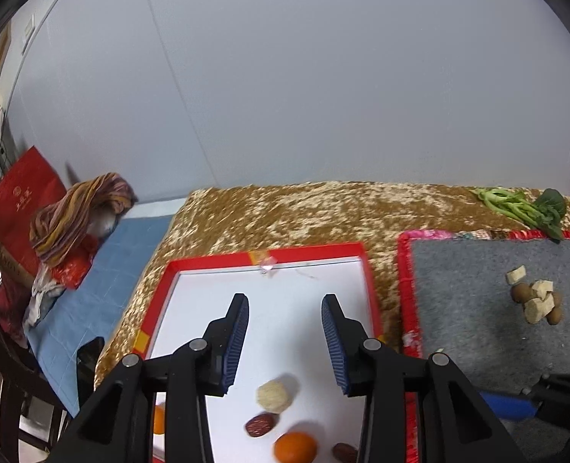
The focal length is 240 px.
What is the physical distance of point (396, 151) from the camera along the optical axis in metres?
0.327

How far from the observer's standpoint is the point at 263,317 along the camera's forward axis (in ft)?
0.790

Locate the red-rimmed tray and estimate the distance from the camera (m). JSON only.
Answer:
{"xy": [307, 249], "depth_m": 0.267}

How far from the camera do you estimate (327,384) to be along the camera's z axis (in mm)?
173

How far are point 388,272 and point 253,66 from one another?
337 millimetres

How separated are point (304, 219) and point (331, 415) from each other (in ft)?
0.833

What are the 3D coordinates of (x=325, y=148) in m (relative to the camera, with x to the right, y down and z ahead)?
(0.065, -0.134, 0.357)

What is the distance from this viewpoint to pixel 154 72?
30.4 centimetres

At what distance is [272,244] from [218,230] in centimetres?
10.4

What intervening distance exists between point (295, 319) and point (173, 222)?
1.008 ft

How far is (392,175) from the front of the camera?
1.168 ft

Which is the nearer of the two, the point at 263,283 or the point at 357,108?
the point at 263,283

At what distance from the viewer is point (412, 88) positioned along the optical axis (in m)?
0.254

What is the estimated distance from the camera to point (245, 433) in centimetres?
14.9

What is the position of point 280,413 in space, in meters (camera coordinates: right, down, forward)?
(-0.004, 0.158, 0.160)

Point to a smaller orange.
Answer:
(159,420)

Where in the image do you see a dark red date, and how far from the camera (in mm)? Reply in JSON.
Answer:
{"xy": [260, 425], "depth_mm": 142}

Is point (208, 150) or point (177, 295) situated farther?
point (208, 150)

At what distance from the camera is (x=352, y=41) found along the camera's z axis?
23.2cm

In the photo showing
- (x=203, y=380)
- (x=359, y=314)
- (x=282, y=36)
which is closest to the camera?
(x=203, y=380)
